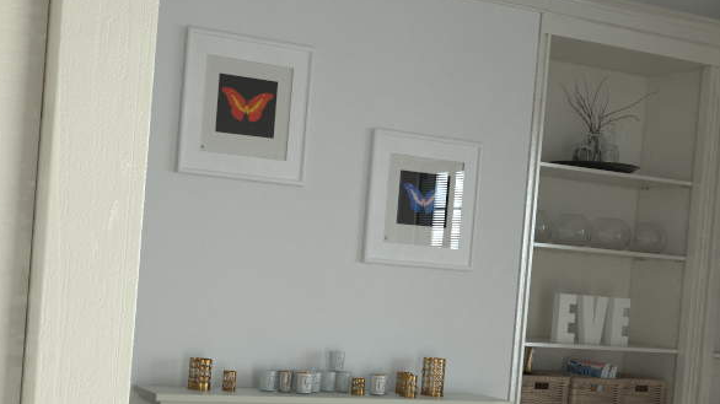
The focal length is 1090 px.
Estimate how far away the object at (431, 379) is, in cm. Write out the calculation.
Opposite edges: (434, 357), (431, 396)
True size ≈ 15.0 cm
Apparent size = √((434 - 431)² + (396 - 357)²) = 39 px
Depth = focal length × true size / apparent size = 1090 × 15.0 / 39 = 419.2 cm
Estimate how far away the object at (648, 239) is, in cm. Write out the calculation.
Opposite edges: (631, 240), (667, 240)
True size ≈ 15.8 cm
Apparent size = 667 - 631 = 36 px
Depth = focal length × true size / apparent size = 1090 × 15.8 / 36 = 478.4 cm
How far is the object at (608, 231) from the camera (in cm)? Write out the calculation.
Opposite edges: (591, 233), (631, 233)
True size ≈ 17.3 cm
Apparent size = 631 - 591 = 40 px
Depth = focal length × true size / apparent size = 1090 × 17.3 / 40 = 471.4 cm
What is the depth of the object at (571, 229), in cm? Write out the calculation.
Opposite edges: (551, 232), (592, 231)
True size ≈ 17.3 cm
Apparent size = √((592 - 551)² + (232 - 231)²) = 41 px
Depth = focal length × true size / apparent size = 1090 × 17.3 / 41 = 459.9 cm
